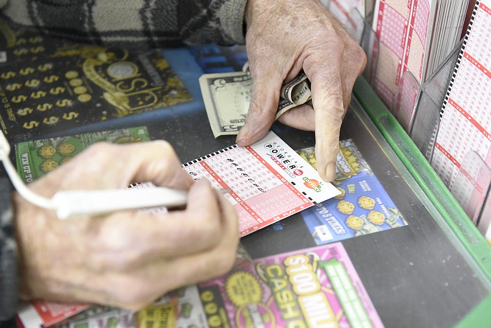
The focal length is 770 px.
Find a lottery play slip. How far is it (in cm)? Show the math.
Location: (262, 181)
Endpoints: (183, 164), (339, 193)
Apparent size = sqrt((339 - 183)^2 + (193 - 164)^2) = 159 px
True size ≈ 10.8 cm
Depth = focal length * true size / apparent size = 770 * 10.8 / 159 = 52.3 cm
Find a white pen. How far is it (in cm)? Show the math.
Location: (116, 200)
Endpoints: (54, 205), (230, 190)
Apparent size = sqrt((230 - 54)^2 + (205 - 190)^2) = 177 px
True size ≈ 9.4 cm
Depth = focal length * true size / apparent size = 770 * 9.4 / 177 = 40.9 cm
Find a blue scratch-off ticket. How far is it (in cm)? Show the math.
Location: (351, 201)
Endpoints: (347, 140), (353, 236)
Apparent size = sqrt((353 - 347)^2 + (236 - 140)^2) = 96 px
True size ≈ 6.3 cm
Depth = focal length * true size / apparent size = 770 * 6.3 / 96 = 50.5 cm
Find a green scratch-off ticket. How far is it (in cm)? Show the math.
Location: (65, 150)
Endpoints: (16, 162), (145, 128)
Apparent size = sqrt((145 - 16)^2 + (162 - 128)^2) = 133 px
True size ≈ 9.4 cm
Depth = focal length * true size / apparent size = 770 * 9.4 / 133 = 54.4 cm
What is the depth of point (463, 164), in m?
0.519
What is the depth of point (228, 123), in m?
0.569
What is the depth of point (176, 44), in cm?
63.3
